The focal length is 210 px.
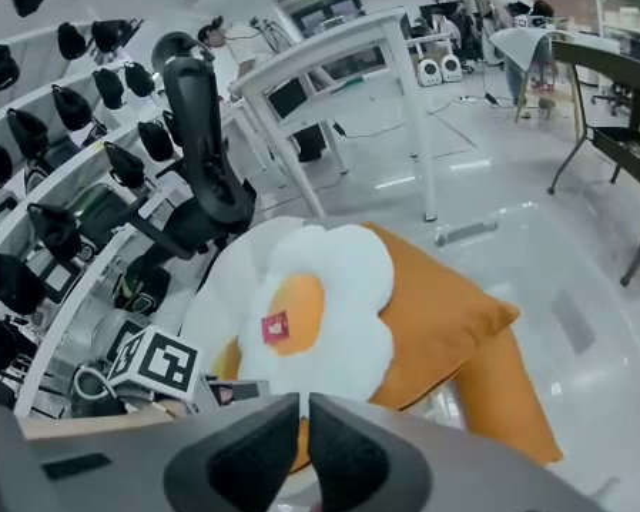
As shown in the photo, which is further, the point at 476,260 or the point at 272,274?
the point at 476,260

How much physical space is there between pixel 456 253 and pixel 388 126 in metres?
1.94

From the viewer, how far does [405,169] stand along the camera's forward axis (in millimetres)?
1319

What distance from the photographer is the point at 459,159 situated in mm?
1179

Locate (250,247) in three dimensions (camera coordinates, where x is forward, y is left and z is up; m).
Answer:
(0.848, 0.281, 0.039)

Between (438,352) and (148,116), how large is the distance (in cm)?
166.1

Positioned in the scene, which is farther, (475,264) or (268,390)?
(475,264)

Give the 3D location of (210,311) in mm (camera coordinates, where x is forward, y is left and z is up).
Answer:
(794, 449, -219)

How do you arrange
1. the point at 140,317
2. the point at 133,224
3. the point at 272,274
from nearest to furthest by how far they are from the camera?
the point at 272,274
the point at 133,224
the point at 140,317

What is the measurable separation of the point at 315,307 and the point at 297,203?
4.570 feet

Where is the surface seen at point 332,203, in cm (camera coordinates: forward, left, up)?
(137.4, -8.3, 33.7)

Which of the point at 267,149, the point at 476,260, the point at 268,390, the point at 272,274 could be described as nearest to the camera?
the point at 268,390

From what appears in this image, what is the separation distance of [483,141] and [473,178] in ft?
1.70

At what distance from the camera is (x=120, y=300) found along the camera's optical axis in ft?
3.15

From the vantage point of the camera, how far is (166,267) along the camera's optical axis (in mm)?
1404

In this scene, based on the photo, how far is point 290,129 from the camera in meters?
0.78

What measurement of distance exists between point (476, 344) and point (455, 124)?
2.00 metres

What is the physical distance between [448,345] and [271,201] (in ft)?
5.83

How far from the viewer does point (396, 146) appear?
159.2 centimetres

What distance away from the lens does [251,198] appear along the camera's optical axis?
99.4 cm

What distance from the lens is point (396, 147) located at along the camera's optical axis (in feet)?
5.17

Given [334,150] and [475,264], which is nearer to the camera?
[475,264]

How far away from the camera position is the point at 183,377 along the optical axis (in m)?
0.16
